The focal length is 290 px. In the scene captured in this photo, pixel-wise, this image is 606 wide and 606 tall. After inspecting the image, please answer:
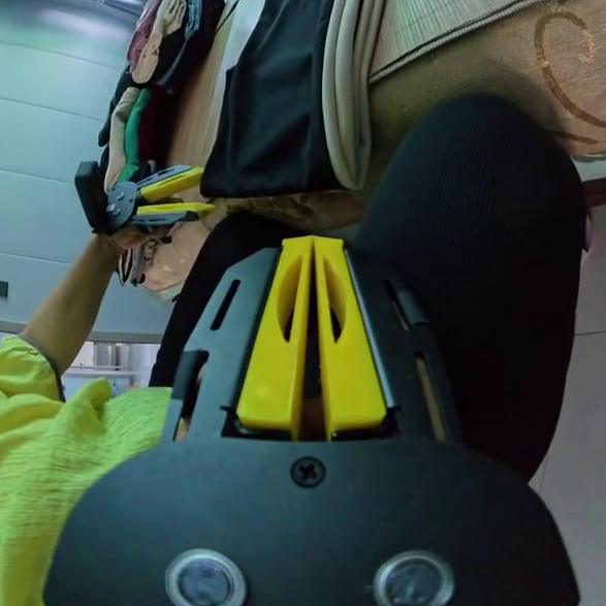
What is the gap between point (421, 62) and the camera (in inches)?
6.48

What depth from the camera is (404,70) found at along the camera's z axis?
177mm

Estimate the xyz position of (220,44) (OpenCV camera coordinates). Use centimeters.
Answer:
(-26.4, -75.2, 61.6)

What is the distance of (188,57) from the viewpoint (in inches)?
28.99

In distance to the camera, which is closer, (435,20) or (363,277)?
(363,277)

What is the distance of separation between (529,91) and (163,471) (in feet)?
0.907

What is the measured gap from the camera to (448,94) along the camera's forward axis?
16.7cm

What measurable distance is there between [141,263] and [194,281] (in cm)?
59.9

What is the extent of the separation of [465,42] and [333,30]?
4.97 inches

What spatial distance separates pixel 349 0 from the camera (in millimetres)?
173

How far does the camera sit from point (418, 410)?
0.064 meters

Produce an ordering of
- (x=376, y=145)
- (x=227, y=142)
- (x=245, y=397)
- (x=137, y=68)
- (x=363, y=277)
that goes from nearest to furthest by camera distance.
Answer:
(x=245, y=397), (x=363, y=277), (x=376, y=145), (x=227, y=142), (x=137, y=68)

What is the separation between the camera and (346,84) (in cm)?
19.3

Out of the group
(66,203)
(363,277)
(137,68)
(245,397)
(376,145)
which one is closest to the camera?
(245,397)

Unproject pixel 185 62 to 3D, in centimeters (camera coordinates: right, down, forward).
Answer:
(-44.9, -84.5, 75.8)

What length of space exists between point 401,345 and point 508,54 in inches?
8.79

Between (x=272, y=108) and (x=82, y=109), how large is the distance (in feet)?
7.837

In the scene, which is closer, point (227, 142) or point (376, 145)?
point (376, 145)

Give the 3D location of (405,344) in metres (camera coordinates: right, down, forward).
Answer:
(0.028, 0.012, 0.077)

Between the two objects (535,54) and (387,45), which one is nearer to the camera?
(535,54)

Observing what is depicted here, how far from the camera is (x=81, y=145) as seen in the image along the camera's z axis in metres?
1.566

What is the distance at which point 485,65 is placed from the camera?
135 mm

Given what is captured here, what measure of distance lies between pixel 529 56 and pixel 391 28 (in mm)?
131
